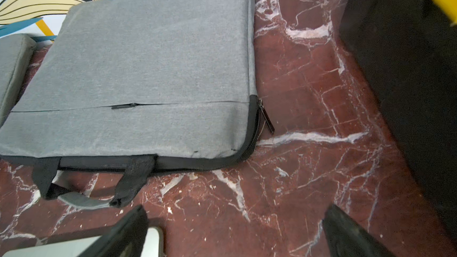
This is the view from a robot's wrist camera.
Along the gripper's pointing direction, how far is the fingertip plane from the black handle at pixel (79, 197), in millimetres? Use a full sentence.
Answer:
In the gripper's forward direction, the gap from the tips to the black handle at pixel (79, 197) measures 97 millimeters.
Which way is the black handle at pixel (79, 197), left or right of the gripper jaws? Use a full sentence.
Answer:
With respect to the fingers, the black handle at pixel (79, 197) is located on the left.
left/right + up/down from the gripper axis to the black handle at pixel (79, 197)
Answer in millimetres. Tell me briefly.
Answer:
You'd move 202 millimeters to the left and 107 millimeters down.
